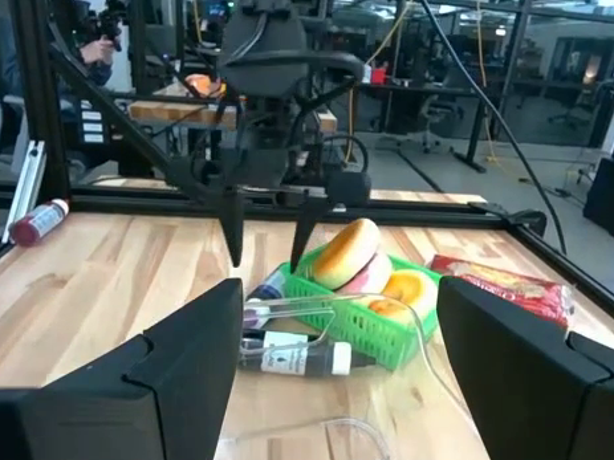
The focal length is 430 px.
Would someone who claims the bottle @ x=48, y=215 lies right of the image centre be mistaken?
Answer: yes
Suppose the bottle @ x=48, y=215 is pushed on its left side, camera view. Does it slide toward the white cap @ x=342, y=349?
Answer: yes
